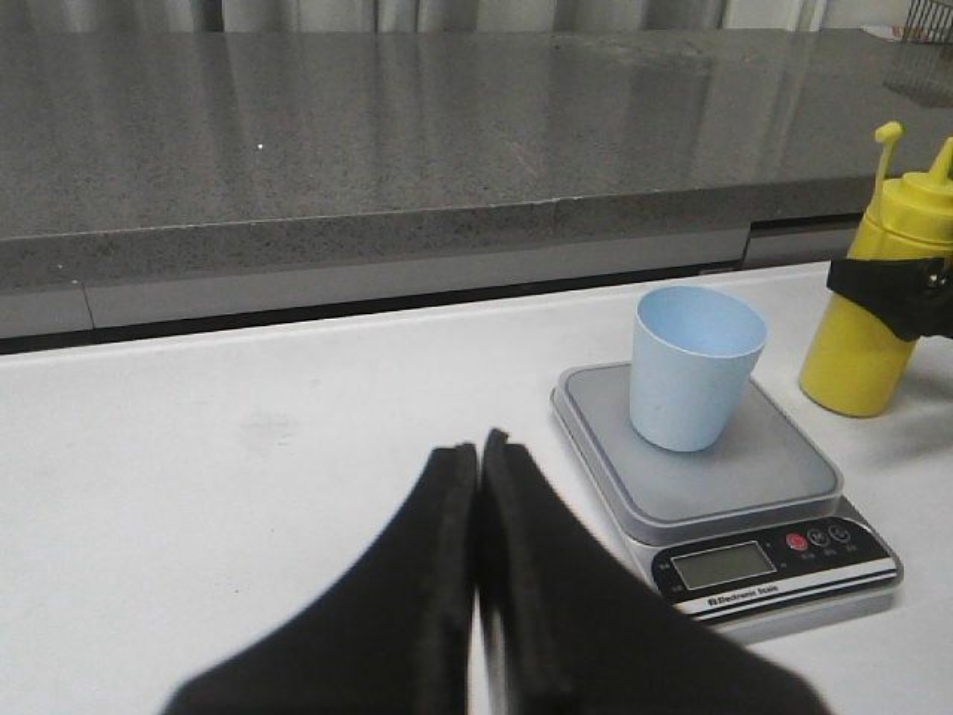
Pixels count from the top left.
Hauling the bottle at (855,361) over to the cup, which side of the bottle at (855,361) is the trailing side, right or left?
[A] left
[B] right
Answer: B
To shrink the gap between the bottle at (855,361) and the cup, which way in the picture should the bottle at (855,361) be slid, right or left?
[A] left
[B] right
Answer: A
